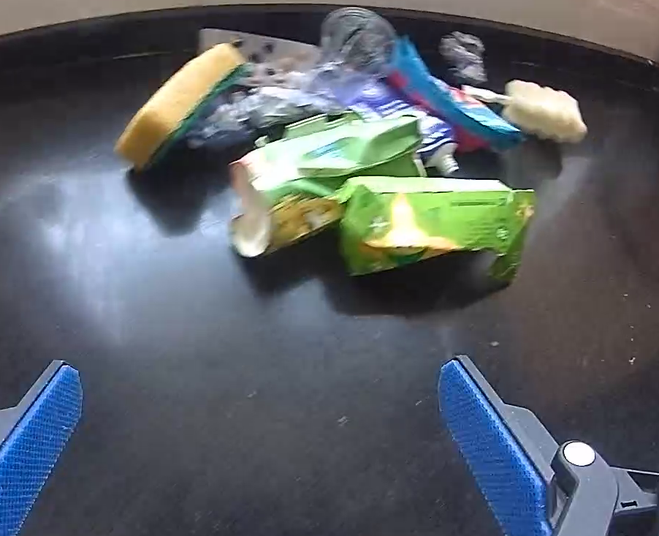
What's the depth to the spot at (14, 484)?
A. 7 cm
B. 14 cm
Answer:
A
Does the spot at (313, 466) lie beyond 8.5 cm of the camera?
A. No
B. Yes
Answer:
B
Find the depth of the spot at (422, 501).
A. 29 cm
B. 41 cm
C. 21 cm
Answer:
C
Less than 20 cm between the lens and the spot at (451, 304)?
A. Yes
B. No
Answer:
B
